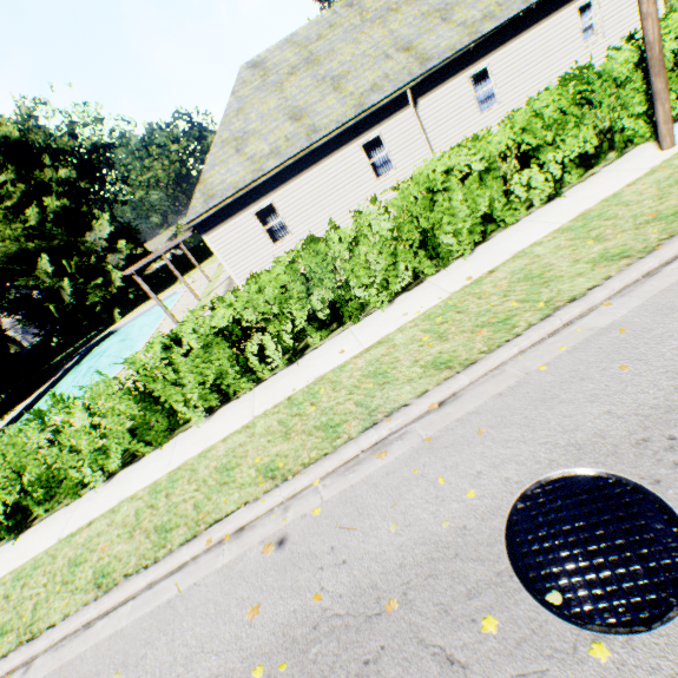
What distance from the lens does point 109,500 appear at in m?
6.89

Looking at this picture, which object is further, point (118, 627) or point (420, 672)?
point (118, 627)

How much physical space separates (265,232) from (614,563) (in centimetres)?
1502

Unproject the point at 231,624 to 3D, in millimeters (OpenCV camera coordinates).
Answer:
(-1020, 2726, 3632)

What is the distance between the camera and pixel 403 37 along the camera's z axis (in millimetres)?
15221

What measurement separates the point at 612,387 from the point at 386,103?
14181mm

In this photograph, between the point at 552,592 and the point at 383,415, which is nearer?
the point at 552,592

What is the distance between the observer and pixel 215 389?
314 inches

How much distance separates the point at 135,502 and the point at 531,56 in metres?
19.8

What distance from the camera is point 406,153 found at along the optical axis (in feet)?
50.2

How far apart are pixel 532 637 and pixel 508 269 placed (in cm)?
499

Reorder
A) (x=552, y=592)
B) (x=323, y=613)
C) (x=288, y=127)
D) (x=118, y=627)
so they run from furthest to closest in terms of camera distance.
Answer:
(x=288, y=127), (x=118, y=627), (x=323, y=613), (x=552, y=592)

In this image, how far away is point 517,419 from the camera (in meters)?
3.77

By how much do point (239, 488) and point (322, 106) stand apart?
1491cm

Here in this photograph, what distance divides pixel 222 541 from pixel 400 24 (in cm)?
1941

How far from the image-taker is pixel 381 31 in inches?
620

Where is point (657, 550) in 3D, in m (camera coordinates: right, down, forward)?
(2.06, 1.37, 2.38)

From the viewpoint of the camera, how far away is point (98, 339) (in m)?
33.7

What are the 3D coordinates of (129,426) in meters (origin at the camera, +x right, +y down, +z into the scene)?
(-5.45, 2.28, 10.00)

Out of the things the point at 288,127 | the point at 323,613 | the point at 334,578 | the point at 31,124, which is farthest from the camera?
the point at 31,124

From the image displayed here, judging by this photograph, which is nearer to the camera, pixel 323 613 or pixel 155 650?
pixel 323 613

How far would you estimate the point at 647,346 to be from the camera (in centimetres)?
364

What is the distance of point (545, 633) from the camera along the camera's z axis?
235 centimetres
